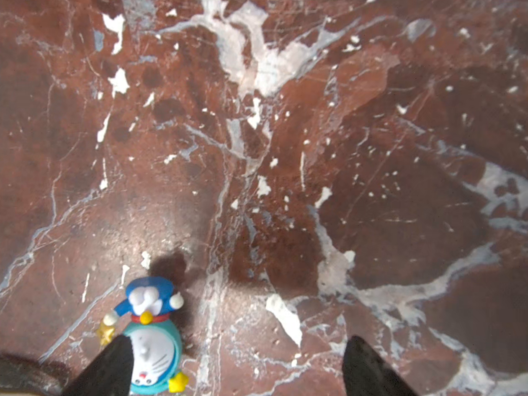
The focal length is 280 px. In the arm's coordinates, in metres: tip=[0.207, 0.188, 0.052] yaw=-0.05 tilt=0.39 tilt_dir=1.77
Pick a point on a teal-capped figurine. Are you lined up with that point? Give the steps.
Teal-capped figurine: pixel (153, 348)
Going straight down, the gripper lands at: (240, 287)
Gap right in the picture ~ -0.035 m
Gap up in the picture ~ -0.016 m
Picture right, in the arm's axes = (cos(yaw), sin(yaw)) = (cos(-0.05), sin(-0.05)) = (0.999, -0.050)
Picture up, in the arm's axes = (-sin(yaw), cos(yaw)) = (0.050, 0.999)
Move = gap right * picture right + gap up * picture up = -0.035 * (0.999, -0.050) + (-0.016) * (0.050, 0.999) = (-0.036, -0.014) m
Goal = tip + move = (0.207, 0.188) + (-0.036, -0.014) = (0.171, 0.174) m
Length of the move = sqrt((-0.036)**2 + (-0.014)**2) = 0.039 m
Lined up (within 0.02 m)? 0.039 >= 0.02, so no
